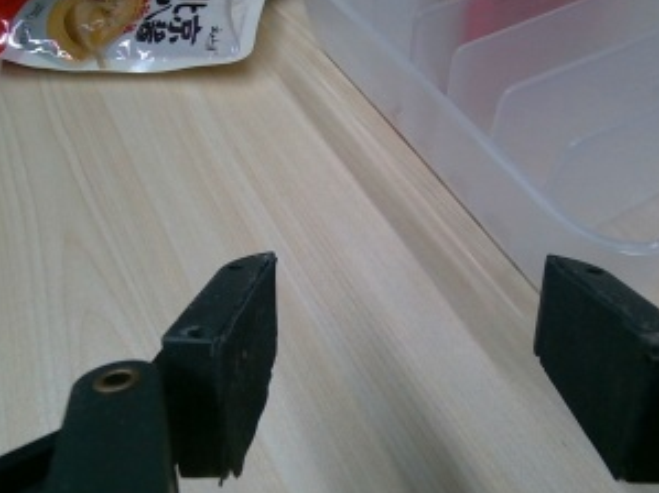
(1) Using depth, how far is the spout pouch located at <126, 25> from pixel <457, 491>?
Solution: 27.7 cm
(2) Depth to pixel <444, 192>, please.
Solution: 20.1 cm
(3) what depth is the spout pouch located at <126, 25> at
Solution: 27.0 cm
(4) is pixel <457, 491> further away than 5.7 cm from cam
True or false?
Solution: true
(5) Estimate the camera's range to pixel <225, 207>.
Solution: 21.0 cm
